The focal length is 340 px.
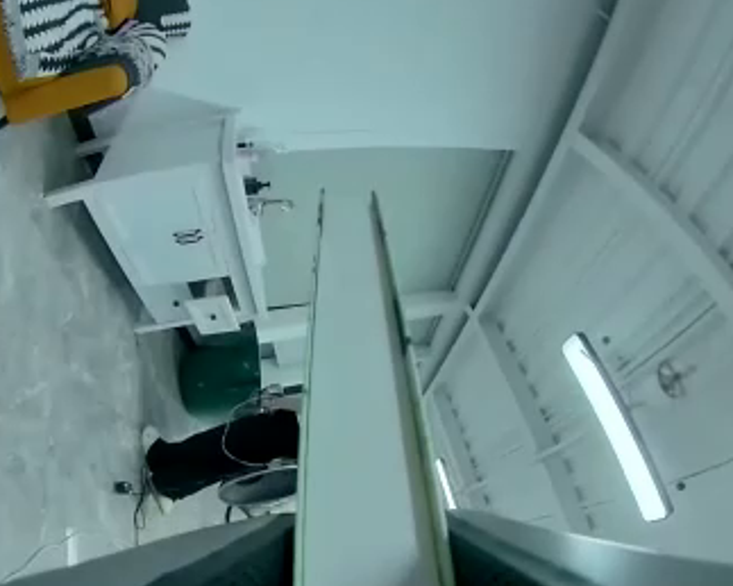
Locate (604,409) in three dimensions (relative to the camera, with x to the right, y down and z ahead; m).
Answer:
(1.383, 0.627, 1.657)

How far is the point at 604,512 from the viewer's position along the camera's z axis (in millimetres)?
1941

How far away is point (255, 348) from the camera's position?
8.323ft

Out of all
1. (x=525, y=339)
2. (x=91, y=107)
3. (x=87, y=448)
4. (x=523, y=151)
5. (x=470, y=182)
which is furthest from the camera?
(x=525, y=339)

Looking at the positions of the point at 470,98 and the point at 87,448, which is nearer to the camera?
the point at 87,448

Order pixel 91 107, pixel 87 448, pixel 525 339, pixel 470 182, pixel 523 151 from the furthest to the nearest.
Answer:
pixel 525 339
pixel 470 182
pixel 523 151
pixel 87 448
pixel 91 107

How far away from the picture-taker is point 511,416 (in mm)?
3052

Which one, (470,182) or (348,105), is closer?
(348,105)

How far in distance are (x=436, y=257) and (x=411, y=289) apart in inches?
16.76

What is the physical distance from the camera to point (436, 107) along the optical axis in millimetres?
1815

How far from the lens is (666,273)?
5.157 feet

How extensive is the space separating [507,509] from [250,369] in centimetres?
315.1

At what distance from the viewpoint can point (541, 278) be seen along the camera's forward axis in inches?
102.61

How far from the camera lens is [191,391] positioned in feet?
7.795

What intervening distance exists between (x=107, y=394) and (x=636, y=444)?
2.708 meters

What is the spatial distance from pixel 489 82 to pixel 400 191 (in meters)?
0.892

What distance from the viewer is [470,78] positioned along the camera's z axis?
171.8 centimetres

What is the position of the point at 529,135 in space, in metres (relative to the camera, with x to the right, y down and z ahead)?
(1.041, -1.049, 2.064)

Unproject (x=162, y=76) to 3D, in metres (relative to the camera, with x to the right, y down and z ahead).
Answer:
(-0.891, -1.001, 1.313)

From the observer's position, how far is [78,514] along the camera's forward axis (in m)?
0.850

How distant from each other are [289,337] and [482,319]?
1.863 metres

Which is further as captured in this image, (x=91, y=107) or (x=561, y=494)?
(x=561, y=494)

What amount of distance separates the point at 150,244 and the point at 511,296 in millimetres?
2786
